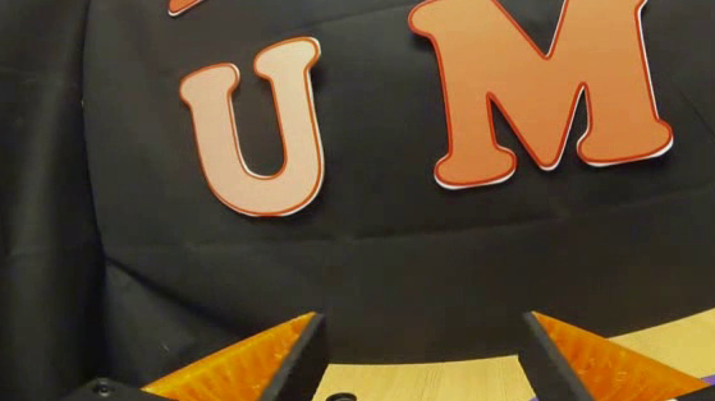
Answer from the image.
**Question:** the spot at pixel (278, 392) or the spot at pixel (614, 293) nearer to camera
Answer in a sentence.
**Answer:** The spot at pixel (278, 392) is closest.

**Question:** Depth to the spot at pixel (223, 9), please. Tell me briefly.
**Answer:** Depth: 28.0 inches.

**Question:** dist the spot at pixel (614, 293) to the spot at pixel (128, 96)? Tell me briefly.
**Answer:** Roughly 43.1 inches.

